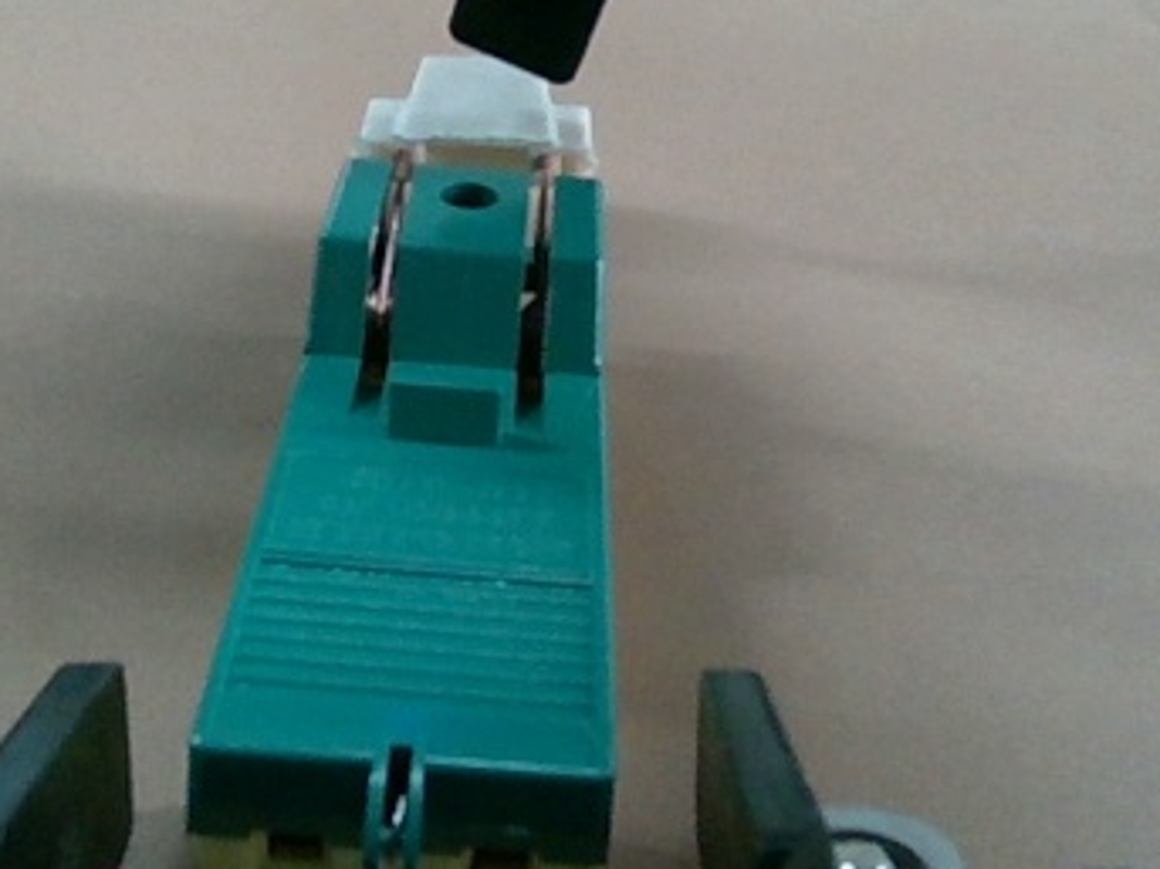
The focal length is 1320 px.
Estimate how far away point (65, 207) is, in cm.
28.1
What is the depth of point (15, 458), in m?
0.21
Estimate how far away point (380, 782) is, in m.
0.13
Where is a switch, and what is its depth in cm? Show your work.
Pixel: (427, 579)
Edge pixels: (262, 491), (610, 511)
Size in pixels = sqrt((610 - 262)^2 + (511 - 491)^2) = 349 px
Physical size: about 4.3 cm
Distance = focal length * physical size / size in pixels = 1320 * 4.3 / 349 = 16.3 cm
